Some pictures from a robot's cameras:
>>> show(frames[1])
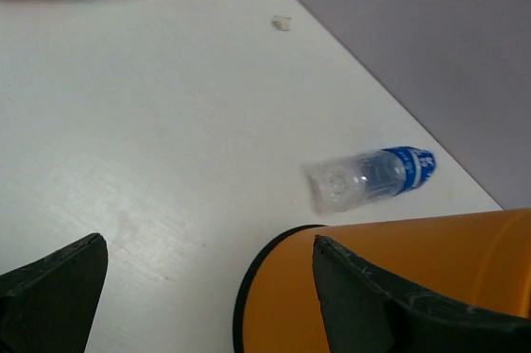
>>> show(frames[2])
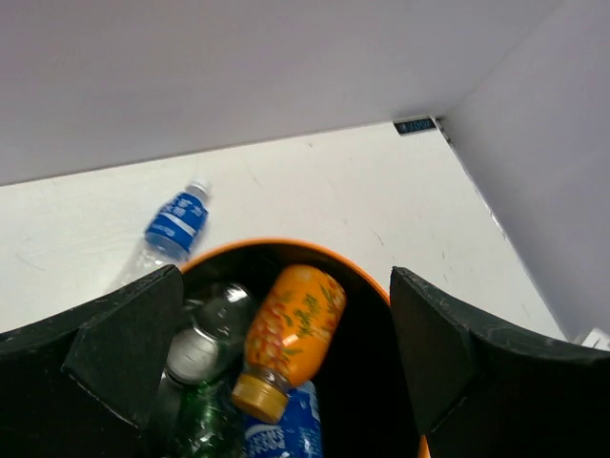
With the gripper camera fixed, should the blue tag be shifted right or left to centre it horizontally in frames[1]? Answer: Left.
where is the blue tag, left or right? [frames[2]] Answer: Left.
